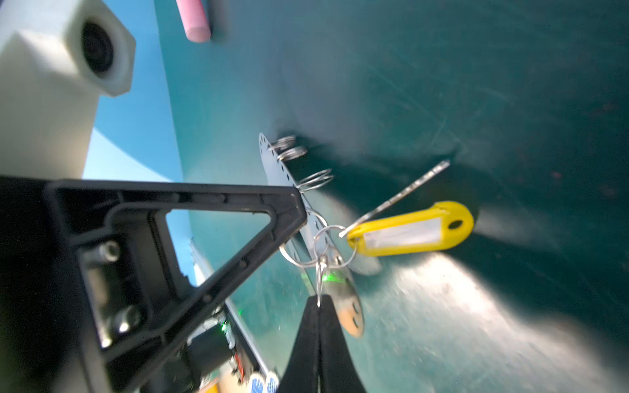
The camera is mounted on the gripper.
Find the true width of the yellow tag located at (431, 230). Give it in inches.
0.6
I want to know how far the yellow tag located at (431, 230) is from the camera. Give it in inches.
3.4
